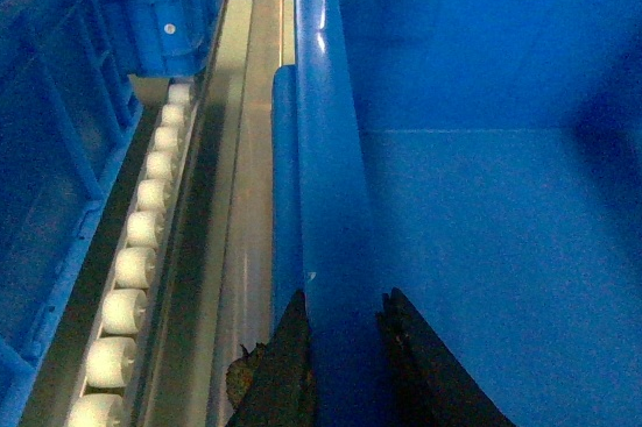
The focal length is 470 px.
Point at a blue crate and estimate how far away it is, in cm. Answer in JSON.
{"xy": [33, 107], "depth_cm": 27.1}
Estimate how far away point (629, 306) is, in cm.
26.6
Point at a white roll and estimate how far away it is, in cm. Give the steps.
Location: (124, 308)
Edge pixels: (124, 289), (124, 334)
Apparent span = 334 - 289 = 45 px
Actual span ~ 3.0 cm
Depth = focal length * actual span / apparent span = 470 * 3.0 / 45 = 31.3 cm
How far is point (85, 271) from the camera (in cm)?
36.4
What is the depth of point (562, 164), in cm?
32.3
